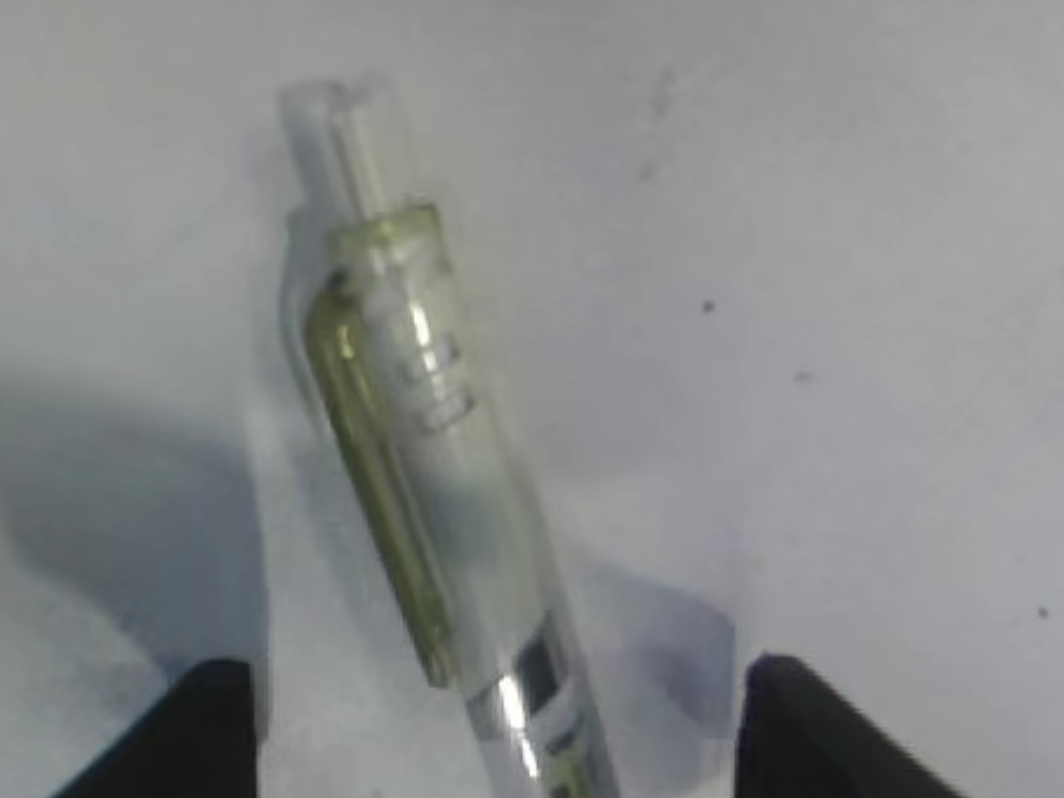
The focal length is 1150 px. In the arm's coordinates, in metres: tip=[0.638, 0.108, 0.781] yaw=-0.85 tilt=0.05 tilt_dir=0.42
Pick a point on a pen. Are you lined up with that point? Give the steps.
Pen: pixel (462, 594)
Going straight down, the gripper lands at: (496, 742)
Error right in the image ≈ -0.003 m
Error up in the image ≈ 0.019 m
Image right, in the arm's axes = (cos(yaw), sin(yaw)) = (cos(-0.85), sin(-0.85)) = (0.660, -0.751)
Image up, in the arm's axes = (-sin(yaw), cos(yaw)) = (0.751, 0.660)
Move = error right × image right + error up × image up = -0.003 × (0.660, -0.751) + 0.019 × (0.751, 0.660) = (0.012, 0.015) m
Goal = tip + move = (0.638, 0.108) + (0.012, 0.015) = (0.650, 0.123) m
Distance to move = √(0.012² + 0.015²) = 0.019 m
Lined up (within 0.02 m)? 0.019 < 0.02, so yes
